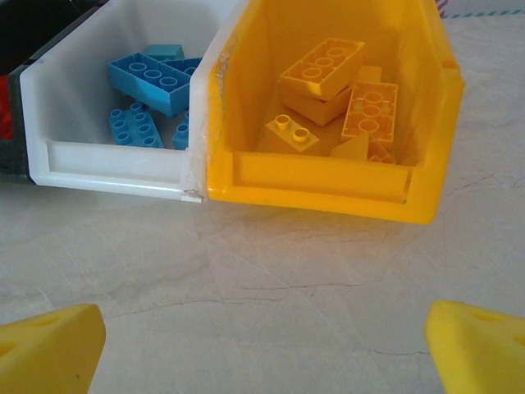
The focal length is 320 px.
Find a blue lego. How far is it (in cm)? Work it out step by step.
Position in the image: (134, 129)
Edges: (113, 136), (153, 124)
Apparent span = sqrt((153 - 113)**2 + (136 - 124)**2) = 42 px
Real span ~ 3.0 cm
Distance = focal length * real span / apparent span = 320 * 3.0 / 42 = 22.9 cm
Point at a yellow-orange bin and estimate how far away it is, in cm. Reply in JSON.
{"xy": [402, 32], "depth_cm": 23.5}
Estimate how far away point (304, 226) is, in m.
0.198
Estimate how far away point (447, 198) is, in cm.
20.0
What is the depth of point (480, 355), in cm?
7.2
